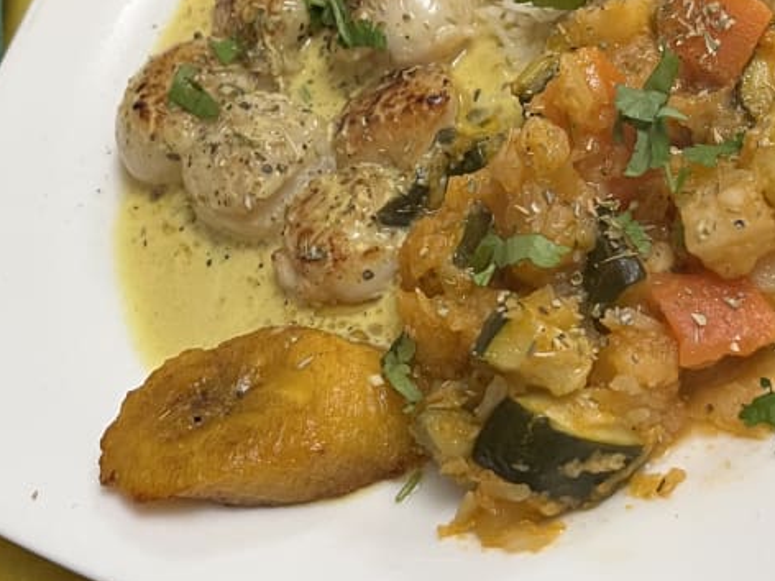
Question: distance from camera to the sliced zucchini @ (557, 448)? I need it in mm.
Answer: Approximately 376 mm.

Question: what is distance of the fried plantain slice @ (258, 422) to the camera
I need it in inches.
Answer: Approximately 15.8 in.

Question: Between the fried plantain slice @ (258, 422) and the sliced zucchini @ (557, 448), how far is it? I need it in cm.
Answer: Approximately 6.9 cm.

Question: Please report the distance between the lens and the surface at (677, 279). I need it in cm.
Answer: Approximately 39.0 cm.

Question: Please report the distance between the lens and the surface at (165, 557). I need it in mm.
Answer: Approximately 404 mm.

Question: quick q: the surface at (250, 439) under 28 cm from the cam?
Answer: No.

